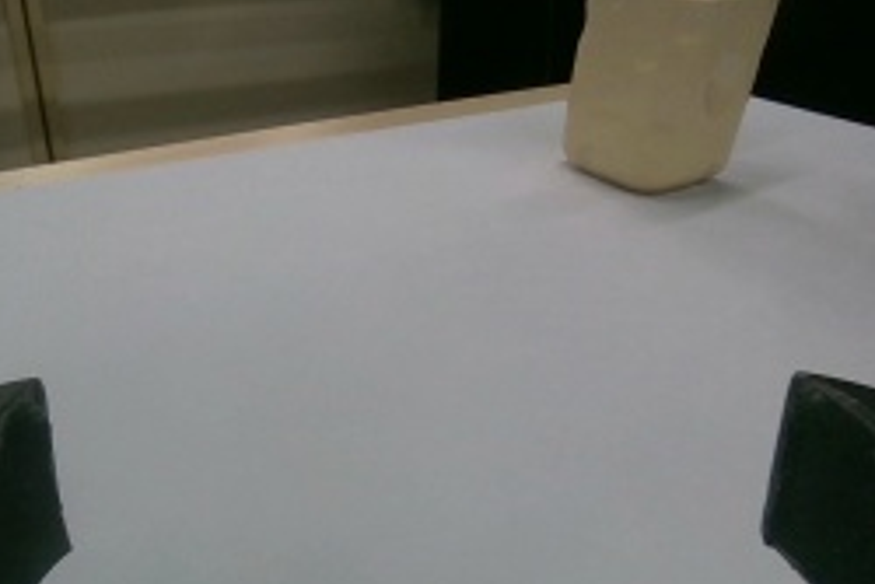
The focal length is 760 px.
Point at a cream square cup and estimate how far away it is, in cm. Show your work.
Location: (673, 43)
Edges: (574, 65), (746, 98)
Apparent span = sqrt((746 - 574)**2 + (98 - 65)**2) = 175 px
Actual span ~ 9.7 cm
Depth = focal length * actual span / apparent span = 760 * 9.7 / 175 = 42.1 cm
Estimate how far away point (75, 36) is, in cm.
140.0
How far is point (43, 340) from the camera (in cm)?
29.6
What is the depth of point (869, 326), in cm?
32.3
